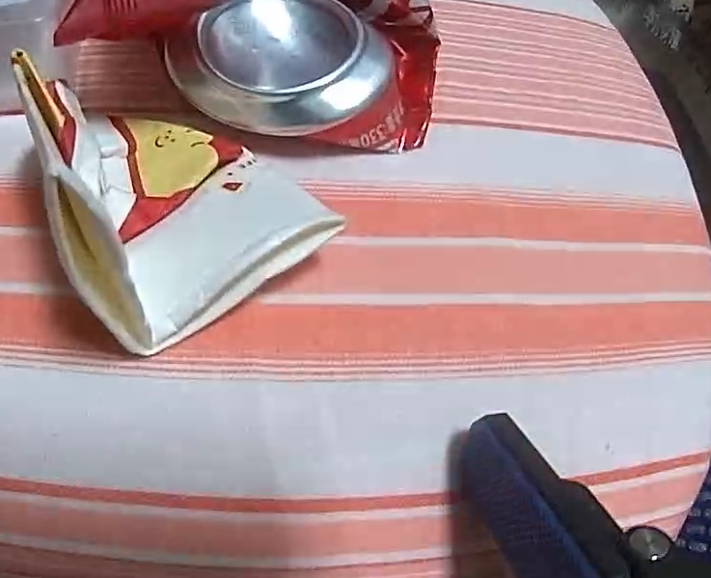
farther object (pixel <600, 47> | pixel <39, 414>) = pixel <600, 47>
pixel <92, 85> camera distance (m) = 0.155
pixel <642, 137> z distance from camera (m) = 0.189
